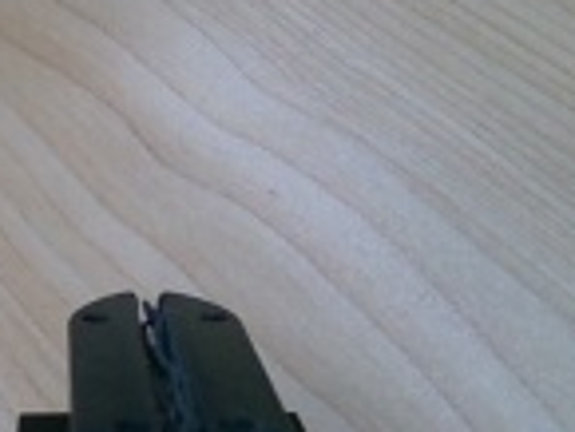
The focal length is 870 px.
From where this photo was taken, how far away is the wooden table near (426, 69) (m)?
0.198 meters
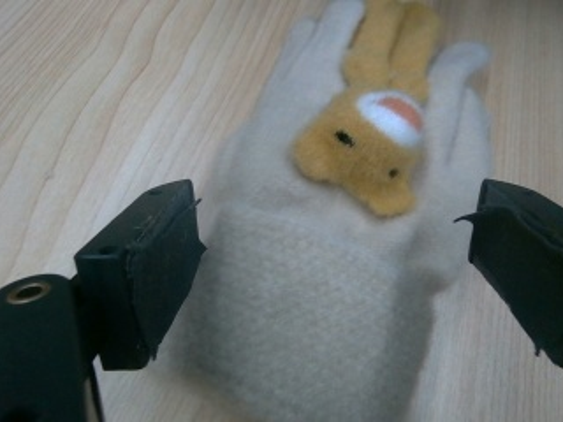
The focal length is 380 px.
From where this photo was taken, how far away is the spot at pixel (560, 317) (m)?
0.067 meters
